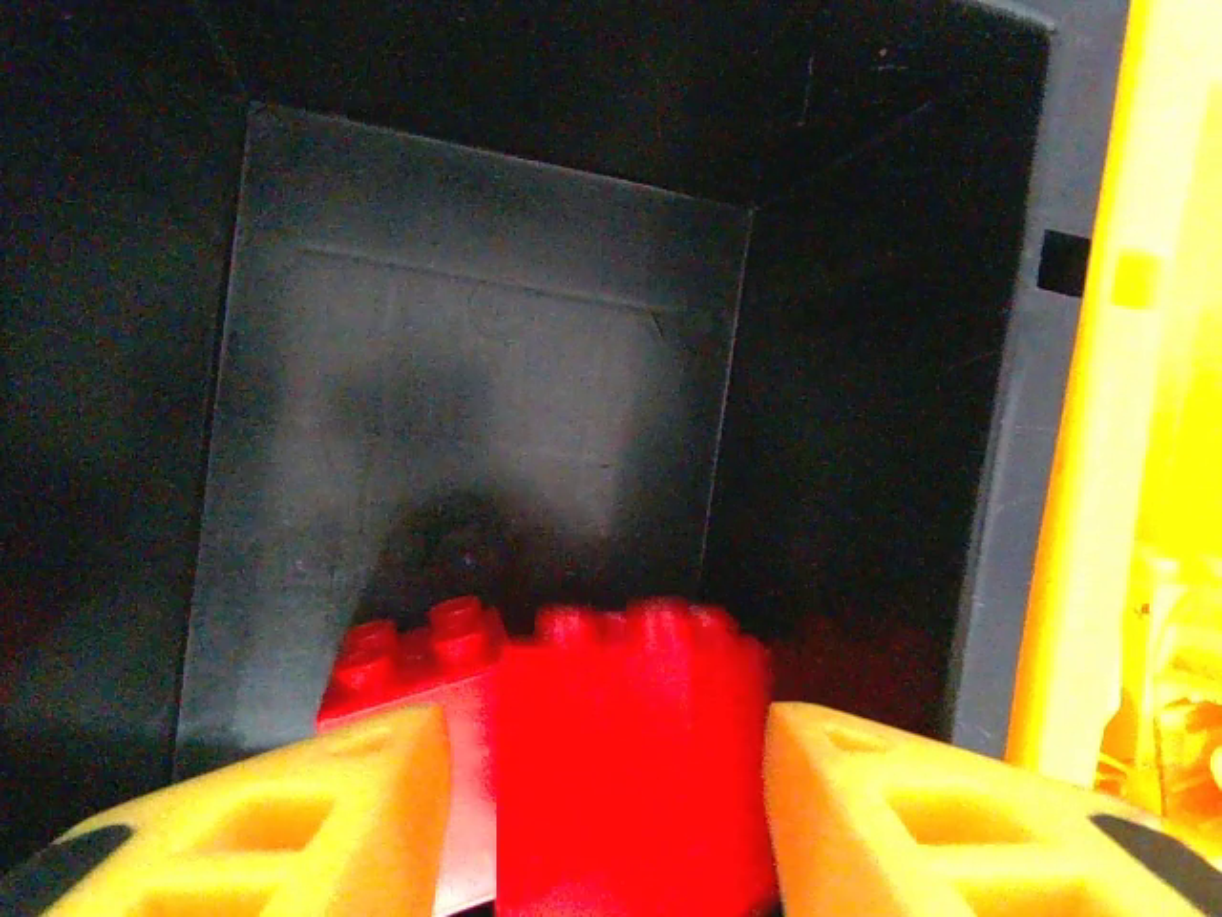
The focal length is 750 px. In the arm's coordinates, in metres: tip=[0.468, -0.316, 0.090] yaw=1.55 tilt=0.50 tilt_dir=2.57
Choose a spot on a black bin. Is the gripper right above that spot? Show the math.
Black bin: at (478, 384)
Going straight down, the gripper lands at: (576, 703)
Offset right in the image: about -0.008 m
Offset up in the image: about 0.048 m
Image right, in the arm's axes = (cos(yaw), sin(yaw)) = (cos(1.55), sin(1.55)) = (0.021, 1.000)
Image up, in the arm's axes = (-sin(yaw), cos(yaw)) = (-1.000, 0.021)
Move = offset right * image right + offset up * image up = -0.008 * (0.021, 1.000) + 0.048 * (-1.000, 0.021) = (-0.048, -0.007) m
Goal = tip + move = (0.468, -0.316) + (-0.048, -0.007) = (0.420, -0.323) m
Distance to move = sqrt((-0.048)^2 + (-0.007)^2) = 0.049 m
Lined up (within 0.02 m)? 0.049 >= 0.02, so no
